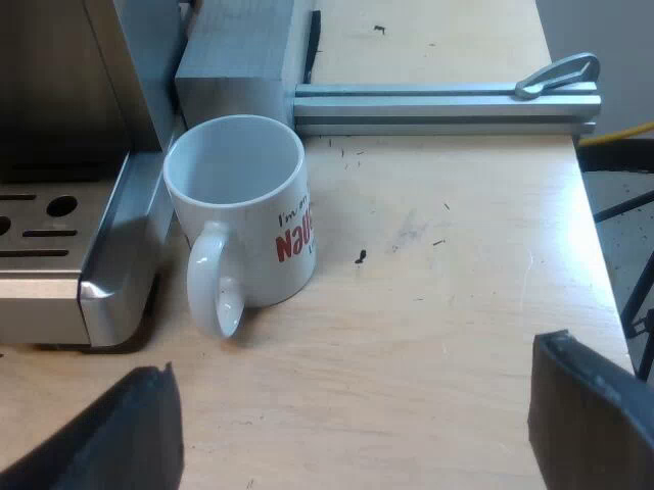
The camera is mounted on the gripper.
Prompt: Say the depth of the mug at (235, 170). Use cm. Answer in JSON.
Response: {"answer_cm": 41.1}

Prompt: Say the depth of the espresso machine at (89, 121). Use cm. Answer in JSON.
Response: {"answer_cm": 42.1}

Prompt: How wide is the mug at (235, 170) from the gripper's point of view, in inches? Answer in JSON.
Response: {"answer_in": 2.9}

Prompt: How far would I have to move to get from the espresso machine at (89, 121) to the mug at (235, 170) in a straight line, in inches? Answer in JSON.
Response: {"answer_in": 4.1}

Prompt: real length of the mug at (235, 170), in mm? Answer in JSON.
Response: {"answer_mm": 122}

